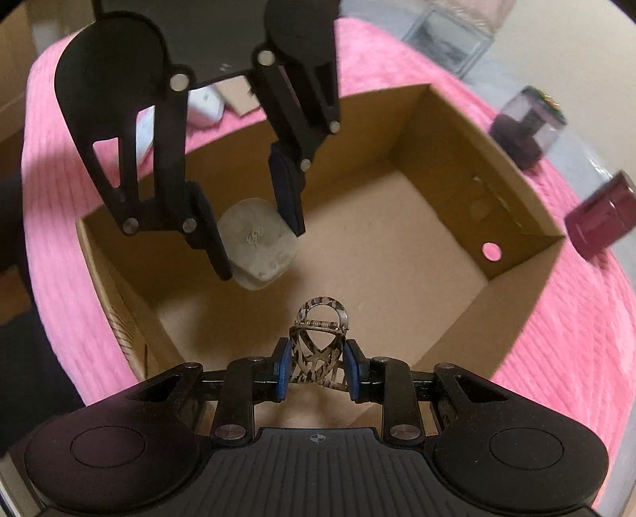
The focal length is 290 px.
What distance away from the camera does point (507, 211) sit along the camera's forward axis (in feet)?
0.84

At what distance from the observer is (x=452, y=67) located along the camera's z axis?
57.3 cm

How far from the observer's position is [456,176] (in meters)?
0.29

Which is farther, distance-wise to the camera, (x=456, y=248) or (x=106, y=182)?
(x=456, y=248)

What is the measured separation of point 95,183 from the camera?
0.08m

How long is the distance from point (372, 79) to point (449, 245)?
0.32 metres

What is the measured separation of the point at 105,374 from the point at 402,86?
1.197 feet

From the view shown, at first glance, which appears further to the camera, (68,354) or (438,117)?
(438,117)

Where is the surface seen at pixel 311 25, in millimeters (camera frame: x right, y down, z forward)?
(-3, -115, 102)

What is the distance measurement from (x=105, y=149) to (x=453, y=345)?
434 millimetres

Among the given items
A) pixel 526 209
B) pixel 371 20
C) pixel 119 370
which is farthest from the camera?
pixel 371 20

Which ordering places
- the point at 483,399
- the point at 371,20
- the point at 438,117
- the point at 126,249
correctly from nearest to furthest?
the point at 483,399 → the point at 126,249 → the point at 438,117 → the point at 371,20

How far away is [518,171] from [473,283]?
134 mm

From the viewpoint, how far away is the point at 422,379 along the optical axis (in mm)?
91

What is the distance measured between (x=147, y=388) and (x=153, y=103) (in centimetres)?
9.6

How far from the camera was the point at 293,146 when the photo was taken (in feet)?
0.47

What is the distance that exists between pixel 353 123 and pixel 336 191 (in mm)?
82

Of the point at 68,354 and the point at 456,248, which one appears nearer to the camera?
the point at 68,354

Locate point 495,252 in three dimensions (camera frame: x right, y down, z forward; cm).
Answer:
(21.2, -2.6, 31.1)

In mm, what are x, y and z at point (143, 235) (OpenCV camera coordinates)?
(-117, -26, 175)

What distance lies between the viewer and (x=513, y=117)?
409 millimetres

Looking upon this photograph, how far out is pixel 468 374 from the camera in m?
0.08

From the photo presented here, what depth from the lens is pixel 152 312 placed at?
0.726ft
